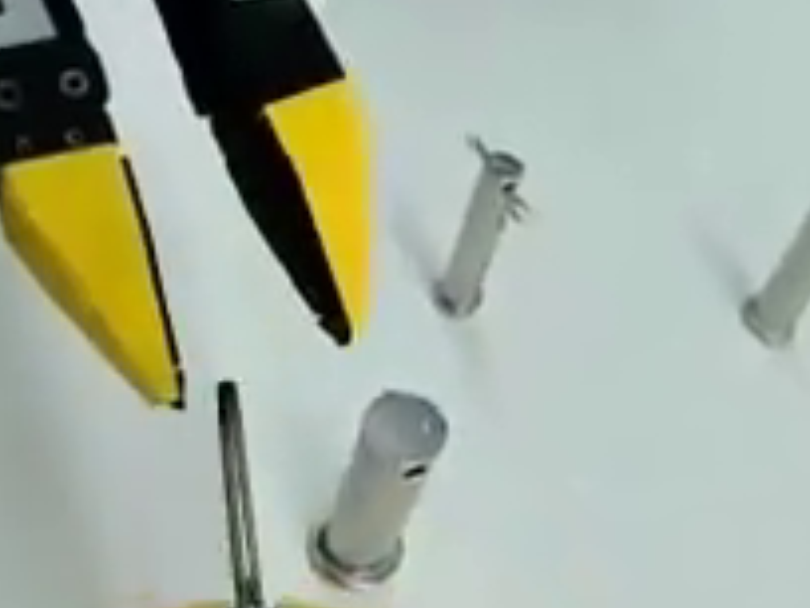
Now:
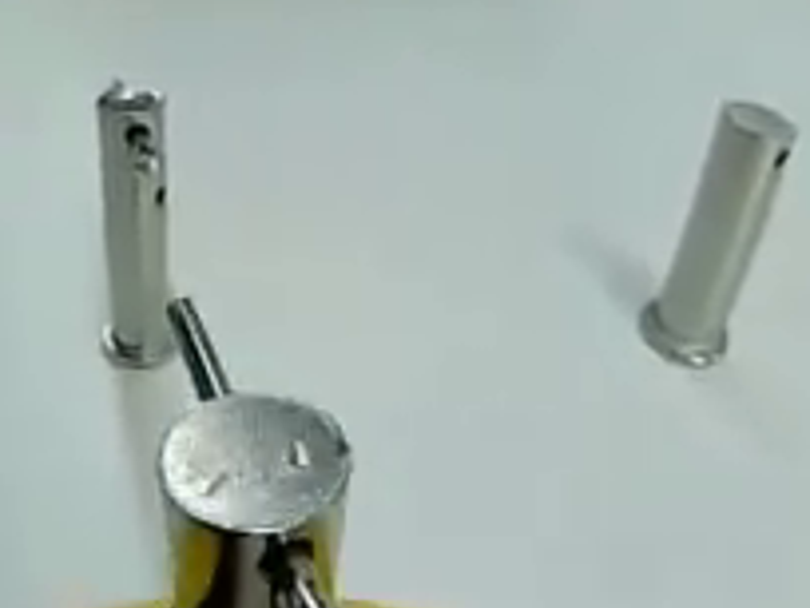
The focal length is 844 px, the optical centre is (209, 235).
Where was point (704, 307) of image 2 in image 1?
[787, 307]
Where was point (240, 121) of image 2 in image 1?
[473, 114]
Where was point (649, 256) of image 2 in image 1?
[747, 261]
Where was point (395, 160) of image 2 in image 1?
[585, 162]
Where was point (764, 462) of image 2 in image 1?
[808, 413]
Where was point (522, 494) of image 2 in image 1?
[678, 415]
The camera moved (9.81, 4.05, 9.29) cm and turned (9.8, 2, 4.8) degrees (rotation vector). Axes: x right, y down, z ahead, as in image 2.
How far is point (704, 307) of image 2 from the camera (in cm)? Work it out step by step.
Match in image 1: (787, 307)
Lens distortion: too large to triangulate
Estimated depth ~ 18.1 cm
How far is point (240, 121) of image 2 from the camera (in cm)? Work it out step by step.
Match in image 1: (473, 114)
Lens distortion: too large to triangulate
Estimated depth ~ 30.0 cm
